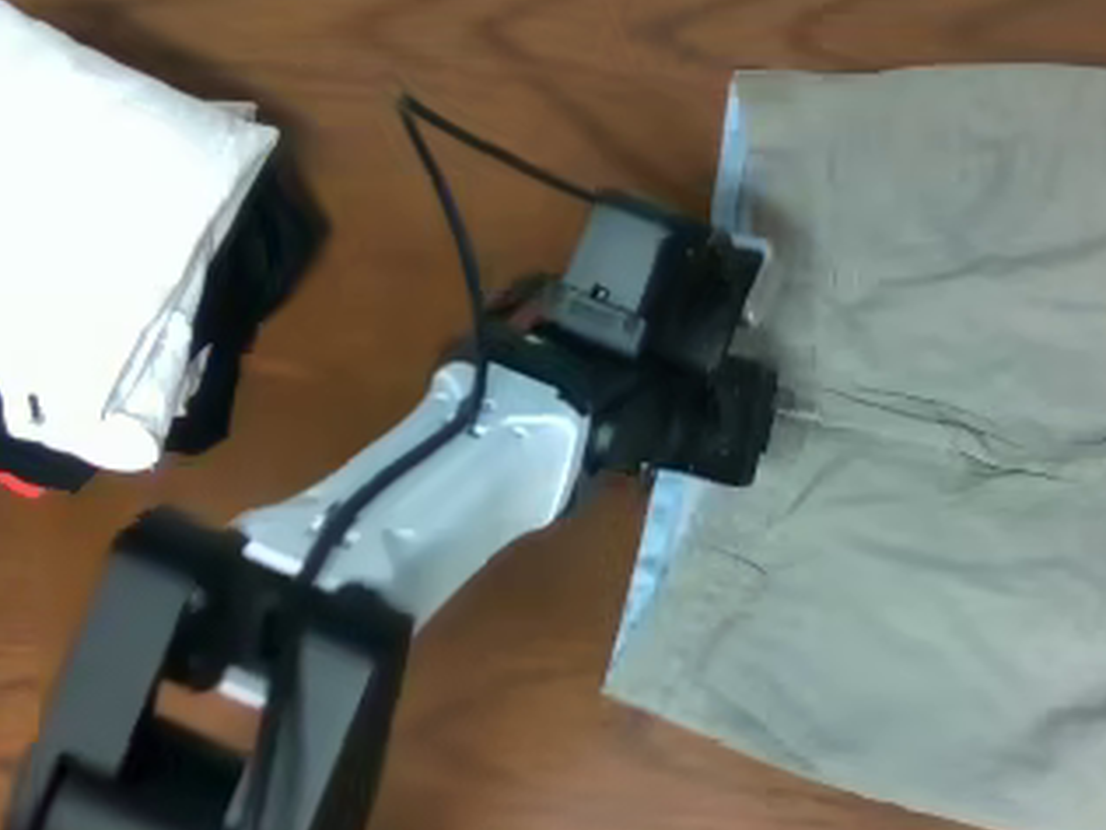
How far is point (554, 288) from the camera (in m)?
0.716
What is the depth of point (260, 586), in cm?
49.6
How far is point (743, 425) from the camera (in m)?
0.813
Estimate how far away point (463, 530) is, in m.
0.566
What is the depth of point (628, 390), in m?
0.689
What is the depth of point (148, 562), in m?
0.477
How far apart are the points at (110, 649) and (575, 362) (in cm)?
24.8
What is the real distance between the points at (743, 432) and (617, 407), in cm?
15.0
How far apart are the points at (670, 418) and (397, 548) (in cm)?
27.3
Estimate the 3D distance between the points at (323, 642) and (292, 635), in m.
0.036
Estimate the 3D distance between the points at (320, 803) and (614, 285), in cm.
31.1
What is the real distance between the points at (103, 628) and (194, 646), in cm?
4.2
